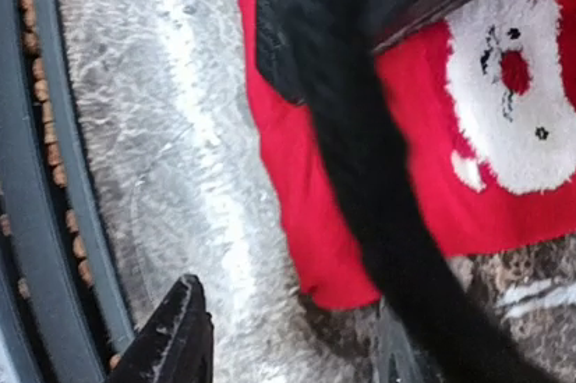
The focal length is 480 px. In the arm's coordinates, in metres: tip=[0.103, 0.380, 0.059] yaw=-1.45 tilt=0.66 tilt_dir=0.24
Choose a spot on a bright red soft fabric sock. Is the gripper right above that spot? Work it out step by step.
Bright red soft fabric sock: pixel (522, 99)
Spot straight below the gripper: (309, 271)
Error right in the image ~ 0.056 m
Error up in the image ~ 0.042 m
Image right, in the arm's axes = (cos(yaw), sin(yaw)) = (cos(-1.45), sin(-1.45)) = (0.121, -0.993)
Image up, in the arm's axes = (-sin(yaw), cos(yaw)) = (0.993, 0.121)
Move = error right * image right + error up * image up = 0.056 * (0.121, -0.993) + 0.042 * (0.993, 0.121) = (0.048, -0.051) m
Goal = tip + move = (0.103, 0.380) + (0.048, -0.051) = (0.151, 0.329) m
Distance to move = sqrt(0.048**2 + (-0.051)**2) = 0.070 m
Lined up (within 0.02 m)? 0.070 >= 0.02, so no
